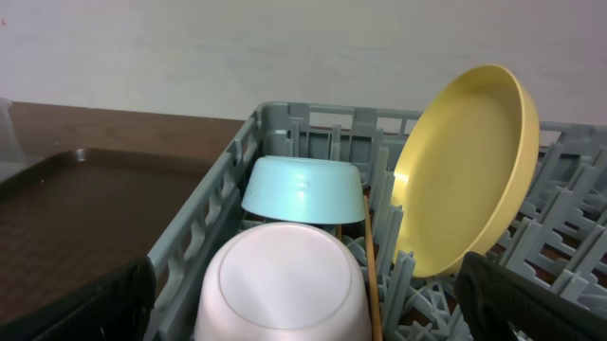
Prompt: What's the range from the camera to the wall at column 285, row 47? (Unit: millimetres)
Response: 557 millimetres

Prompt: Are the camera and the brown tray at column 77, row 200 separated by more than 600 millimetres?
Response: Nope

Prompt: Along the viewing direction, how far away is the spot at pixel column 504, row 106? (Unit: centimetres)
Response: 23.5 centimetres

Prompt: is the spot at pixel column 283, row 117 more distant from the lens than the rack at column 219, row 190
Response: Yep

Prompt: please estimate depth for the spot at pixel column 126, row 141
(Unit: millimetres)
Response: 540 millimetres

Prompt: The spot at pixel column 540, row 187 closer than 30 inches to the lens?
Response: Yep

